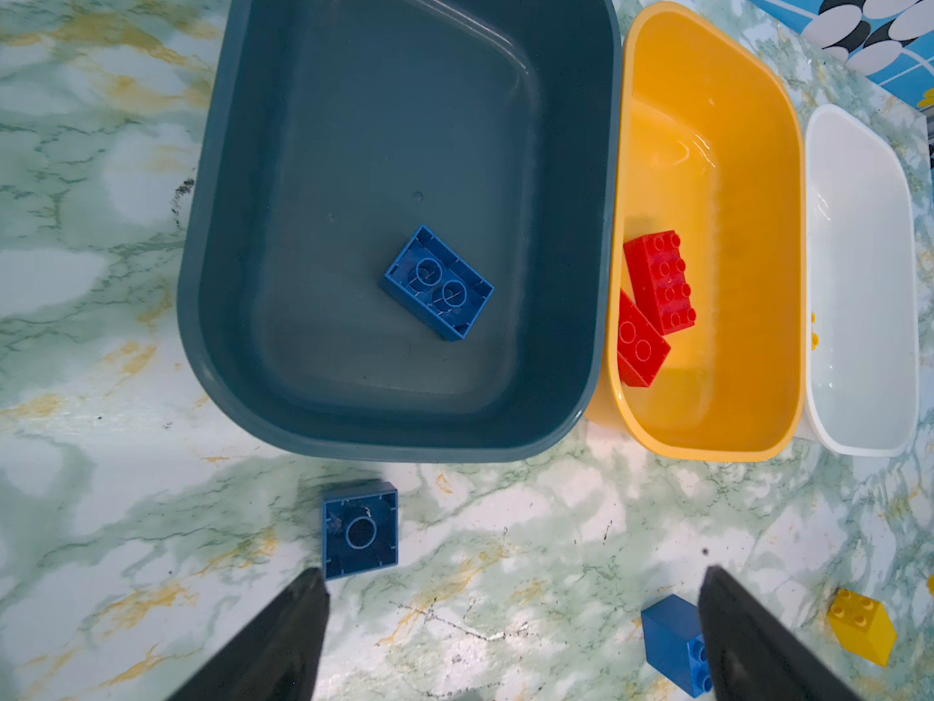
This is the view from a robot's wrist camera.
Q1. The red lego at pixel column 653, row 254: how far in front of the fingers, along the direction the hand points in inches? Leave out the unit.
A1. 8.4

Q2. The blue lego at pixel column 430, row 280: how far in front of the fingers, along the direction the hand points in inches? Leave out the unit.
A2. 5.9

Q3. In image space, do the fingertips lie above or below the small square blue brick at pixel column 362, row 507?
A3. below

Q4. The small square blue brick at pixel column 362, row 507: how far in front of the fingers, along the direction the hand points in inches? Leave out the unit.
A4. 3.3

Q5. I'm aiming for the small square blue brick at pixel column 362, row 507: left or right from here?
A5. left

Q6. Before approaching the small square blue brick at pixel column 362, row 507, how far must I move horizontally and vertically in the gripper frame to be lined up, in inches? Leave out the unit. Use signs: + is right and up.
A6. -2.6, -2.5

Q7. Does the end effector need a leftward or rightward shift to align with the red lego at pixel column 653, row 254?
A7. right

